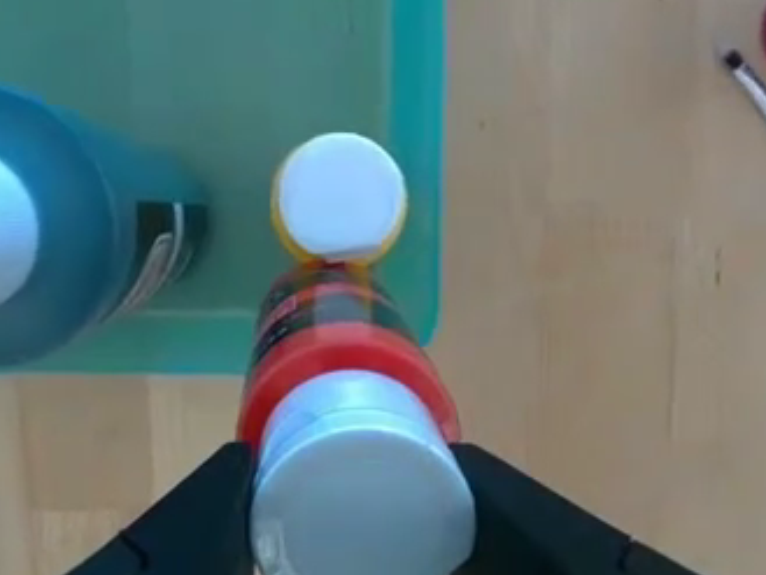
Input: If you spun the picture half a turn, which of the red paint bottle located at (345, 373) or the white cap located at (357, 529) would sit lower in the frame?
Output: the red paint bottle
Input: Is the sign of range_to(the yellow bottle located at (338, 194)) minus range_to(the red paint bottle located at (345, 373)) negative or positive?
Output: positive
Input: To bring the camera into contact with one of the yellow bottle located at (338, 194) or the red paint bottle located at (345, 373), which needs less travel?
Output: the red paint bottle
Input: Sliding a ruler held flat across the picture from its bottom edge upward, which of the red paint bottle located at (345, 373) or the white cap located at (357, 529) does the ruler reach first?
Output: the white cap
